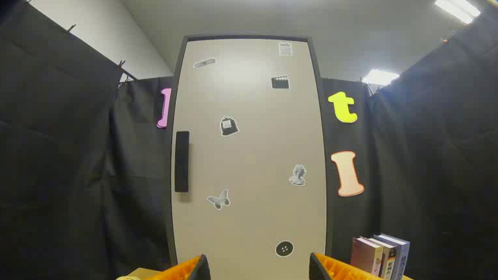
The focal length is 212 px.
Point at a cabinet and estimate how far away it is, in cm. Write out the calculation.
Position in the image: (249, 172)
Edges: (172, 174), (326, 174)
Size in the image = 326 - 172 = 154 px
Real size ≈ 33.0 cm
Distance from the camera = focal length × real size / size in the image = 212 × 33.0 / 154 = 45.4 cm
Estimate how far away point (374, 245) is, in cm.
52.1
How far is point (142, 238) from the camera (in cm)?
106.0
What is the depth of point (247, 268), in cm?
41.9
